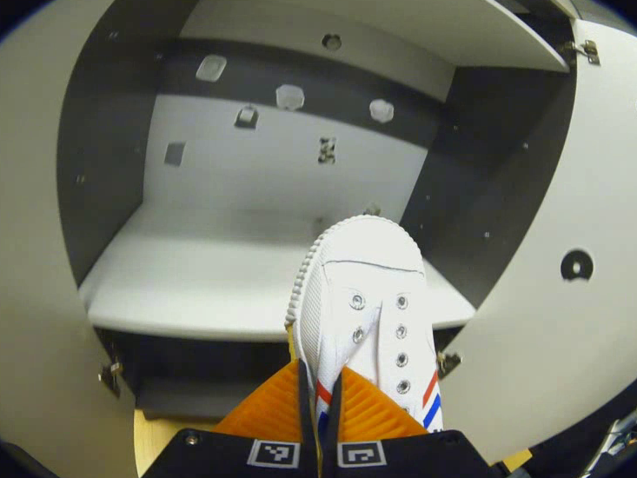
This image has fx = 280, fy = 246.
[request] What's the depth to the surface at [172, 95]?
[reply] About 0.32 m.
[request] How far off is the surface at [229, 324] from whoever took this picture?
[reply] About 0.23 m.
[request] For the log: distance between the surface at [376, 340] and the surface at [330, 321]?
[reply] About 0.03 m.
